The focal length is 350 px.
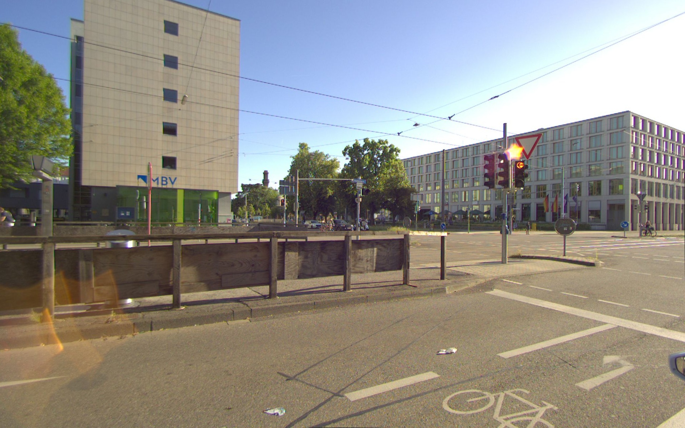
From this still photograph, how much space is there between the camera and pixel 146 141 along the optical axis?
3467cm

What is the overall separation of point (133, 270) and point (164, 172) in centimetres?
3470

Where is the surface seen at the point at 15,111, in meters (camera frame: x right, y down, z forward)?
(-20.89, -6.39, 22.24)

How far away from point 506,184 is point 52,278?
11.0 meters

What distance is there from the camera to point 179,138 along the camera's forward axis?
3624 cm

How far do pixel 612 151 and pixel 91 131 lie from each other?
287 ft

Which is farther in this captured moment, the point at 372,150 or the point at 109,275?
the point at 372,150

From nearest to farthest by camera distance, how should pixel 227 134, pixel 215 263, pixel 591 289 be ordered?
pixel 215 263, pixel 591 289, pixel 227 134

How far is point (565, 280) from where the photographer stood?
27.7 ft

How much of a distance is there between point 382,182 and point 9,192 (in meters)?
59.4

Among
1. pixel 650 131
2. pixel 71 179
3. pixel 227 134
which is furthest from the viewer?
pixel 650 131

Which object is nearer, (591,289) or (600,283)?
(591,289)

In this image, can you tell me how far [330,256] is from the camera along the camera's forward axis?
635cm

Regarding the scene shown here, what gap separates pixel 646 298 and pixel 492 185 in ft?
17.2

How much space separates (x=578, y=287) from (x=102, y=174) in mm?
37995

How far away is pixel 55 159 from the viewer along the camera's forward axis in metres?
28.1

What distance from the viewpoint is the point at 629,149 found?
7116 cm

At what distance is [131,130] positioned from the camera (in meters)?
34.1

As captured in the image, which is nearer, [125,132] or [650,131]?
[125,132]

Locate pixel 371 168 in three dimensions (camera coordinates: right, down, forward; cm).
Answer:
(507, -873, 6629)

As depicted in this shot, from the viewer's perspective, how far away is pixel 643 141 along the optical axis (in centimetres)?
7394

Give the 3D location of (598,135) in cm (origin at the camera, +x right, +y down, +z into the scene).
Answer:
(5326, -1628, 7370)

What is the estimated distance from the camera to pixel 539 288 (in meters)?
7.42
